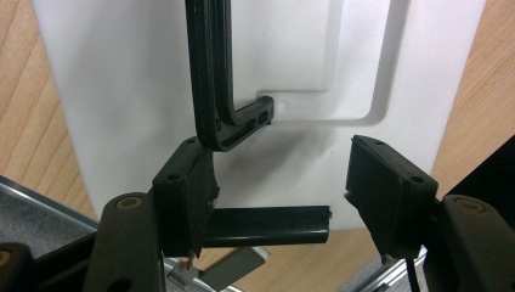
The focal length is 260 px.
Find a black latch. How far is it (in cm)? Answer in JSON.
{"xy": [267, 225], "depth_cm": 14.0}
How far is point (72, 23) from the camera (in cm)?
10.4
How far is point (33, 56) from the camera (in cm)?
12.6
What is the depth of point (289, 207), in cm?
14.3
